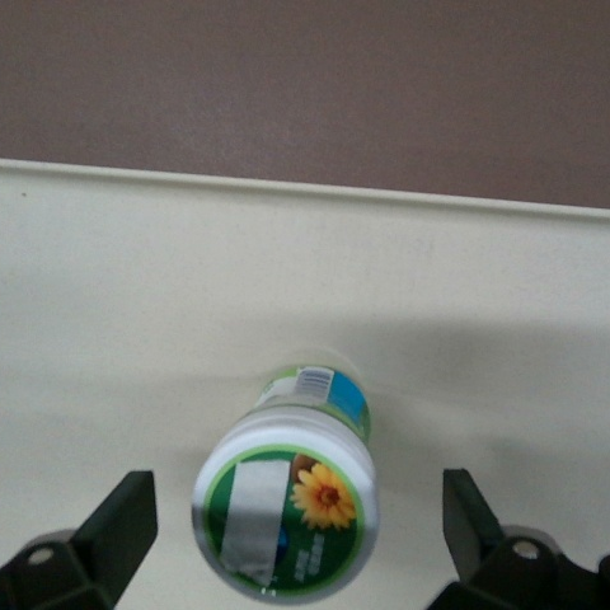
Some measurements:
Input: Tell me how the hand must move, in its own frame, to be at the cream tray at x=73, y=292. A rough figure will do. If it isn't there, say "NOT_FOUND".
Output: 111 mm to the left, then 50 mm up, then 78 mm forward
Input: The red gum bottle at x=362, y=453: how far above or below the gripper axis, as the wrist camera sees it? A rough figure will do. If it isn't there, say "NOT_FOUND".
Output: NOT_FOUND
